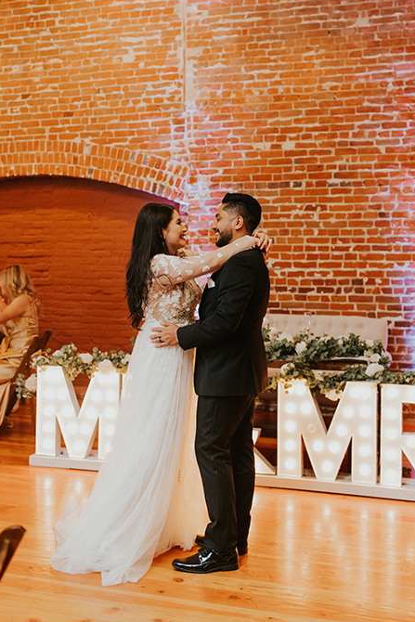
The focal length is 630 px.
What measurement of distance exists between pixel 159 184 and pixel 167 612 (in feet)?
16.8

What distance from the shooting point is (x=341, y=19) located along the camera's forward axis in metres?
6.26

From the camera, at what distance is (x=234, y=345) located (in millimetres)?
2827

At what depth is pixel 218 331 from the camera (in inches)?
108

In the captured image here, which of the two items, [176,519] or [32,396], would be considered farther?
[32,396]

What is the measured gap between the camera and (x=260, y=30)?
21.4 feet

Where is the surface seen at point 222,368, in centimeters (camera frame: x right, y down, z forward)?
(7, 25, 280)

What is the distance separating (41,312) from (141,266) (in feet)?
16.6

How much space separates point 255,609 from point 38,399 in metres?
2.54

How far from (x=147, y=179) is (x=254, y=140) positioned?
4.13ft

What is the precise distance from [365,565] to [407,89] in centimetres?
479

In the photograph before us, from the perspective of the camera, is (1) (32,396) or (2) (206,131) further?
(2) (206,131)

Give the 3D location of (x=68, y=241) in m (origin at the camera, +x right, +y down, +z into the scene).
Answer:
(-1.68, -0.83, 7.59)

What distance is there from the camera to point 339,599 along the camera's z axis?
2585 mm

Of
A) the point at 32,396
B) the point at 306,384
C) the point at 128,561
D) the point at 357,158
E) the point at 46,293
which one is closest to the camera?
the point at 128,561

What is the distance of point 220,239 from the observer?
2968mm

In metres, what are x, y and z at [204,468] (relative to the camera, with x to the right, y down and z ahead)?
(-0.01, 0.71, 2.82)

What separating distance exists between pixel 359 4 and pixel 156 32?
7.10ft

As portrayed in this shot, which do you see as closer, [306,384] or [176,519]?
[176,519]

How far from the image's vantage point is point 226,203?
2941 millimetres

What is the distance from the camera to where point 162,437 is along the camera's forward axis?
2.95 metres

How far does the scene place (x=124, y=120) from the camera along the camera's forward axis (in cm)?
701

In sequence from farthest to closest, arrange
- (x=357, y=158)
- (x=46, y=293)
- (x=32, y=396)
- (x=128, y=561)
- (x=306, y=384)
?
(x=46, y=293) > (x=357, y=158) > (x=32, y=396) > (x=306, y=384) > (x=128, y=561)
